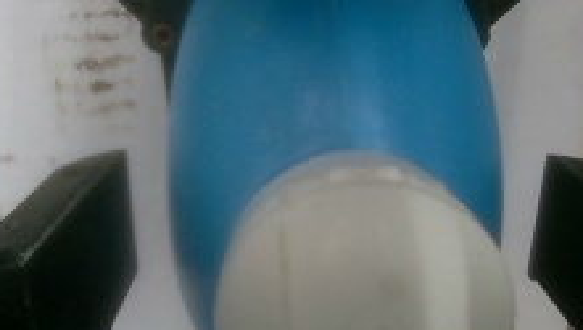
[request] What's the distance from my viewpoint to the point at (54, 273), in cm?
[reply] About 9.1 centimeters.
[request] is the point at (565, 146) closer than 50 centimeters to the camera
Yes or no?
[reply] Yes.
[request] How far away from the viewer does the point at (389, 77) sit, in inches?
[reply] About 2.5 inches.
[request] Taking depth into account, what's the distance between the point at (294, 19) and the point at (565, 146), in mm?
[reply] About 261 millimeters.
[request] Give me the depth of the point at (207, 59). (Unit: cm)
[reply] About 6.9 centimeters.
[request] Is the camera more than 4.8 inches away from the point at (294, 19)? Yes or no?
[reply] No.
